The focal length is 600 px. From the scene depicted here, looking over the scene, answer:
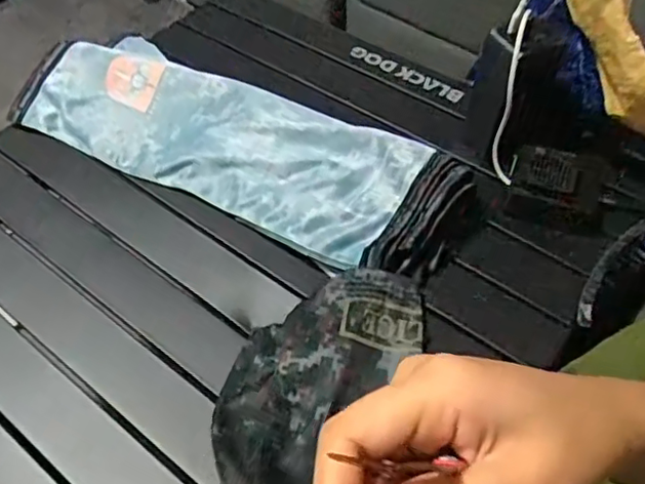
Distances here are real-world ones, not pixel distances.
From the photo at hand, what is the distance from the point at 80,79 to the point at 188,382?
1.258 ft

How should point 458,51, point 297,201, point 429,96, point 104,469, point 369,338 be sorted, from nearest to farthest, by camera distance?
point 104,469 → point 369,338 → point 297,201 → point 429,96 → point 458,51

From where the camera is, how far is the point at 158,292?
1.761 ft

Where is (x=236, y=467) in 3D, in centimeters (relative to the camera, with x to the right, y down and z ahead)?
(-5.6, 14.6, 38.9)

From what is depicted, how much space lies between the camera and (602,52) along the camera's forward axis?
55.1 cm

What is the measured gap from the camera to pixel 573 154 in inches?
23.51

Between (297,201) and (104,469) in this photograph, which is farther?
(297,201)

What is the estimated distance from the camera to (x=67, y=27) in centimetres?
164.7

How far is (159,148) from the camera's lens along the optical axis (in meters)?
0.619

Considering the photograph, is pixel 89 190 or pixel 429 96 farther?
pixel 429 96

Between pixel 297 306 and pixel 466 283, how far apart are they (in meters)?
0.152

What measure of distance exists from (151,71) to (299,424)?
423mm

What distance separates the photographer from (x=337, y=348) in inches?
18.66

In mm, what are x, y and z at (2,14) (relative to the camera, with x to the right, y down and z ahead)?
(-873, -620, 1591)

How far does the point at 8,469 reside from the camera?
427mm

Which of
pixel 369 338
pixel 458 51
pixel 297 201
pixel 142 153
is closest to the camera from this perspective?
pixel 369 338

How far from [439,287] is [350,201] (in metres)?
0.111

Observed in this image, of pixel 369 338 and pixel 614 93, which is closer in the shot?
pixel 369 338

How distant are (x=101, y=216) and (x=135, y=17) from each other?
122.2 cm

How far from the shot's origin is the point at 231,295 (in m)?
0.535

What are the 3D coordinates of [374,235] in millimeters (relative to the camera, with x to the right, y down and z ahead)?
(45, -6, 533)

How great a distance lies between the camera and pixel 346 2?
1.155 m

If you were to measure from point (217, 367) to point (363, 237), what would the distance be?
0.168 meters
